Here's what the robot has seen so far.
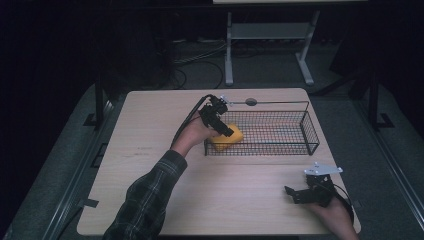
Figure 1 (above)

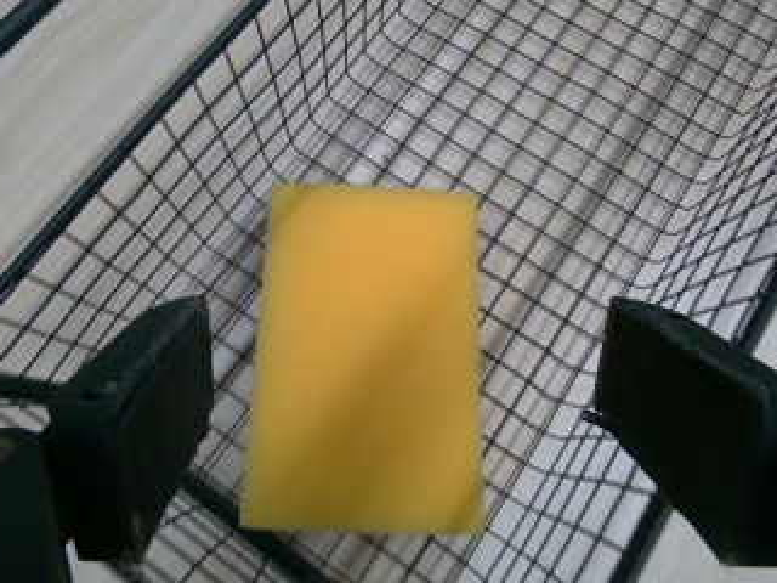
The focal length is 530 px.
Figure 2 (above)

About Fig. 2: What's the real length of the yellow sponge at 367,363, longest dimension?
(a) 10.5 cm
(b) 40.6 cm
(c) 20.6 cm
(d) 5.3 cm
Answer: a
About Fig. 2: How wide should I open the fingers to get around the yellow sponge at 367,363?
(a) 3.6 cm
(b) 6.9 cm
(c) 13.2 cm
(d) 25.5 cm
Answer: b
